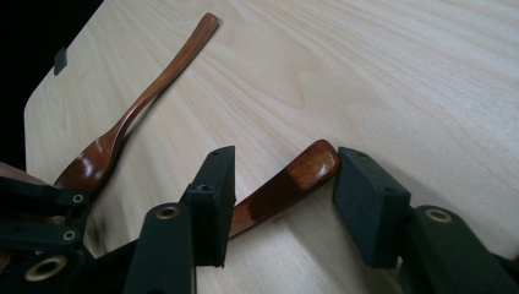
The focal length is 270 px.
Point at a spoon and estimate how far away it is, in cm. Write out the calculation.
Position in the image: (312, 168)
Edges: (271, 180), (291, 205)
Size in the image = √((291 - 271)² + (205 - 180)²) = 32 px
Physical size ≈ 1.1 cm
Distance from the camera = focal length × physical size / size in the image = 270 × 1.1 / 32 = 9.3 cm
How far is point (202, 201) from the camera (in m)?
0.07
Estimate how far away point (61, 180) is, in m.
0.20
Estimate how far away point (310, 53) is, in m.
0.14
